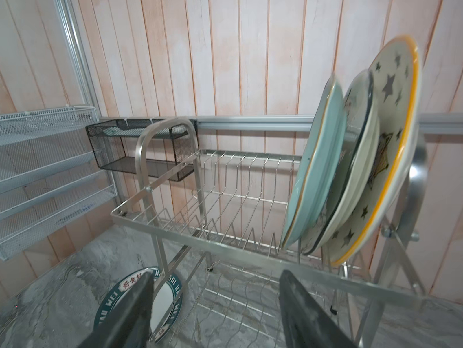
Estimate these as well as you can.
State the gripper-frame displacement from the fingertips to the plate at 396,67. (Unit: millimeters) right: 151, up: 88 and forward: 124
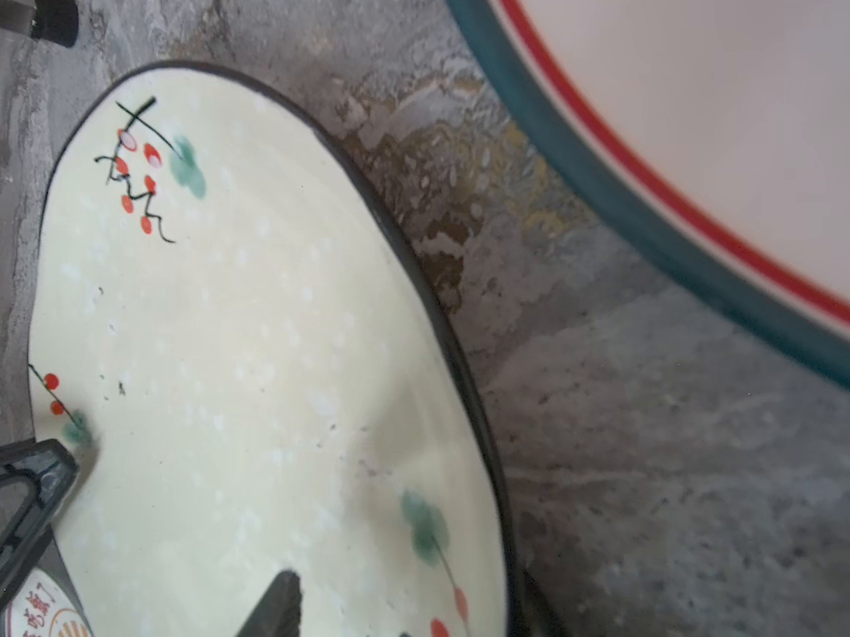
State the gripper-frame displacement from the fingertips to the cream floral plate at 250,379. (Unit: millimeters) left: 42, up: 17 and forward: 47
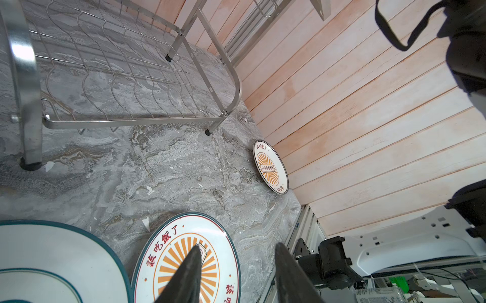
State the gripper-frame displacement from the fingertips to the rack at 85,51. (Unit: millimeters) left: 270, up: 106 and forward: 282
